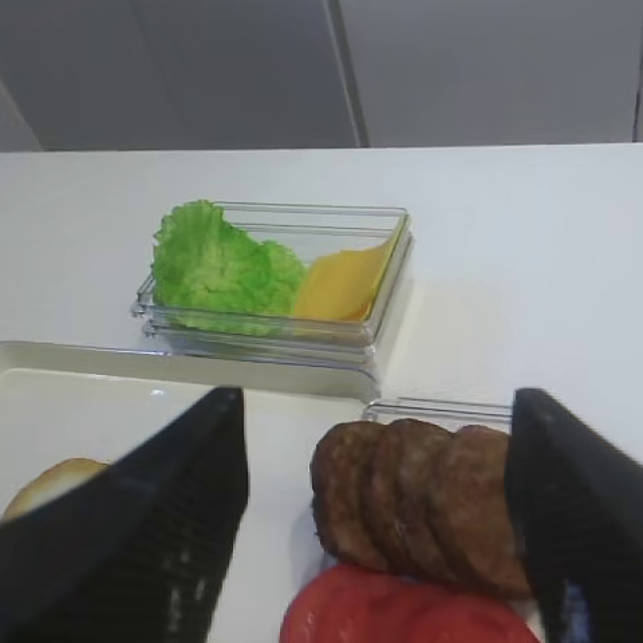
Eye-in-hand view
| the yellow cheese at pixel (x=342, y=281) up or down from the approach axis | down |
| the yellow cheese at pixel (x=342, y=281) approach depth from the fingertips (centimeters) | 39.2 |
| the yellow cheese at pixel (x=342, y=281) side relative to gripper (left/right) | left |
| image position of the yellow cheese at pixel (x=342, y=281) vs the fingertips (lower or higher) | higher |
